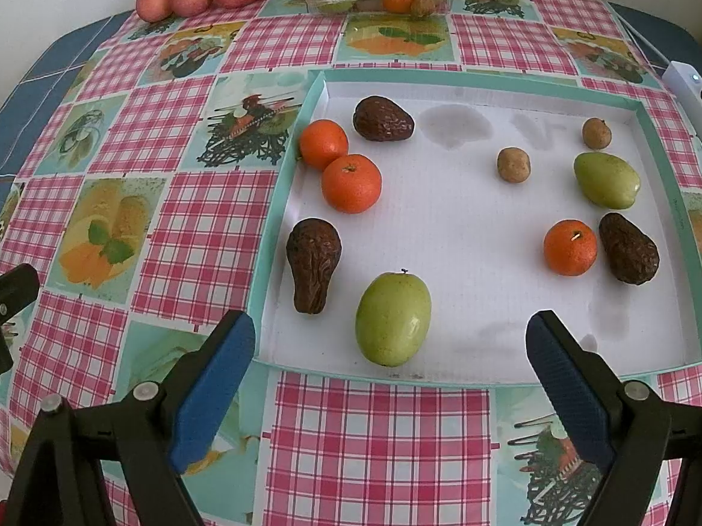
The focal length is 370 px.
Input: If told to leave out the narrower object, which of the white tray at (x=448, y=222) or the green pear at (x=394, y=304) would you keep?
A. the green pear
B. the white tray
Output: B. the white tray
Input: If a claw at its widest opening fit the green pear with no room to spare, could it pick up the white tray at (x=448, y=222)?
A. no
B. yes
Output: A. no
